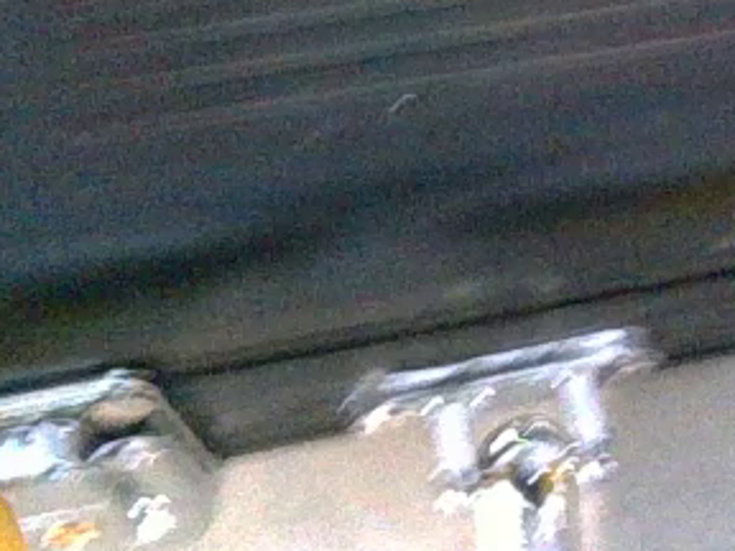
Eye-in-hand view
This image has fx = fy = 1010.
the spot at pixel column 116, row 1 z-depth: 101 mm.
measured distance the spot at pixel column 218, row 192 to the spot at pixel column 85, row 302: 14 mm.
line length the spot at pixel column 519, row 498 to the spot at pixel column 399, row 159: 43 mm.
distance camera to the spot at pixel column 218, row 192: 91 mm.
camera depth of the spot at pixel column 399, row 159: 91 mm.
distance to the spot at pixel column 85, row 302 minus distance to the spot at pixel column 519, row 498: -21 mm.
